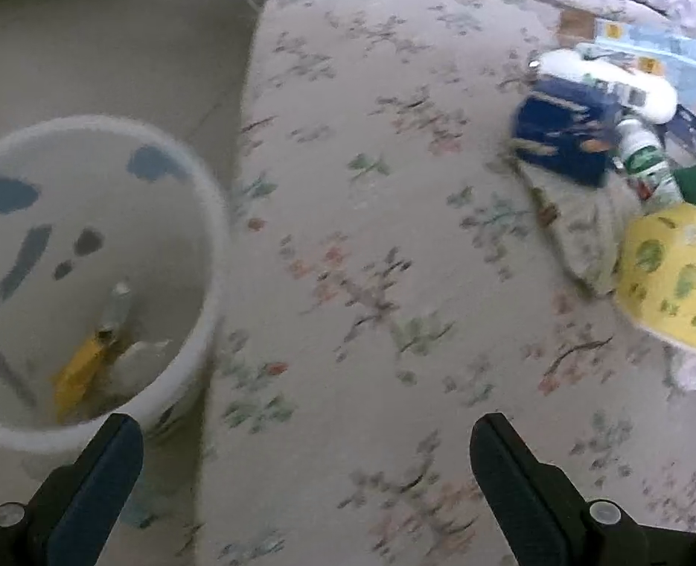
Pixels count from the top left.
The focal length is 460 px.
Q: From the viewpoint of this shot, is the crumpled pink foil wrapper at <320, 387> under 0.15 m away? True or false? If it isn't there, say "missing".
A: missing
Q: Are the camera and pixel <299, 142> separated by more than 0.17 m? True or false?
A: true
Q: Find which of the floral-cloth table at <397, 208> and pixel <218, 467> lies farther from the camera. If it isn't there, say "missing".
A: the floral-cloth table at <397, 208>
